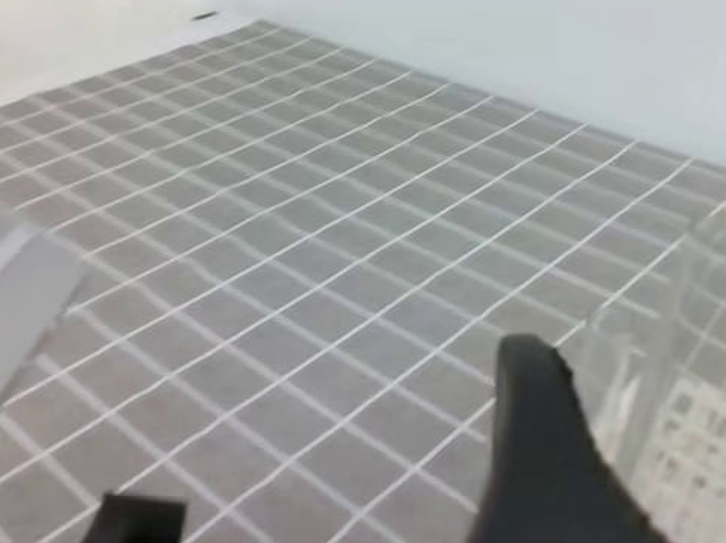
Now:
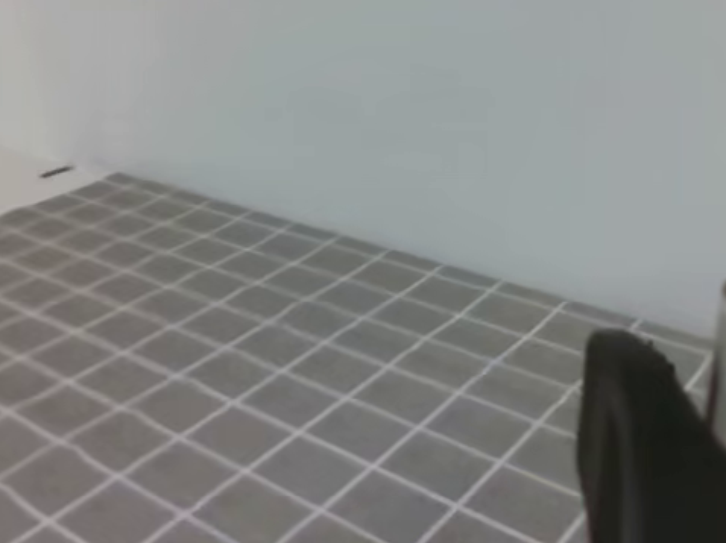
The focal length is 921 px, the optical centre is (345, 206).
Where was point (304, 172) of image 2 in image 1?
[426, 28]
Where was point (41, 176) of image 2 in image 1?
[192, 19]
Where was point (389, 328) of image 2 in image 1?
[496, 153]
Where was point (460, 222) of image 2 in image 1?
[556, 75]
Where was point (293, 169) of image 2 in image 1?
[417, 25]
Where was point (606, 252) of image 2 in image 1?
[673, 104]
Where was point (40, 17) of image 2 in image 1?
out of view
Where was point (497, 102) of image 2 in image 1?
out of view
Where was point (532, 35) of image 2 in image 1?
out of view
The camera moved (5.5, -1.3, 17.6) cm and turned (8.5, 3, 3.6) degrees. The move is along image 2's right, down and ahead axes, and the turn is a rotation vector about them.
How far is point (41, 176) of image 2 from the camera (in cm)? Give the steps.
In image 1: (192, 19)
Lens distortion: small
Without the rotation = (192, 19) rotated by (-8.5, -3, -3.6) degrees = (138, 168)
Disparity in x = 138 − 41 = 97 px
Pixels from centre = 138 − 345 = -207 px
Depth = (focal length × move right − pixels from centre × move ahead) / disparity = (921 × 5.5 − (-207) × 17.6) / 97 = (5065.5 − (-3643.2)) / 97 = 8708.7 / 97 = 89.8 cm
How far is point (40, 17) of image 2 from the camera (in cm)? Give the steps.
In image 1: out of view, so can't triangulate
Depth ≈ 86.9 cm
